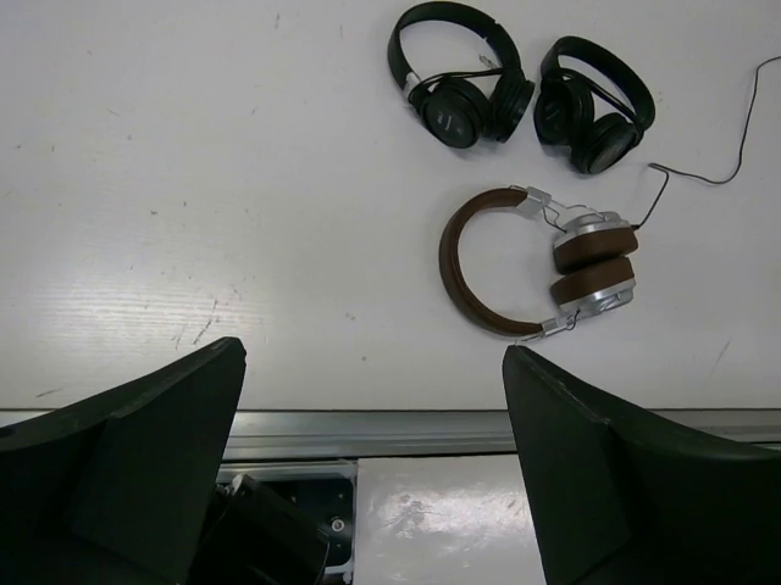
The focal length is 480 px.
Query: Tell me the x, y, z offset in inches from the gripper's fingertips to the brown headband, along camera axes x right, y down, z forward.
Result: (3.4, -0.1, 11.8)
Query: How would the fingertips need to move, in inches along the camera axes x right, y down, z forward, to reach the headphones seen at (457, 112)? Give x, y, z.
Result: (2.7, -7.5, 11.9)
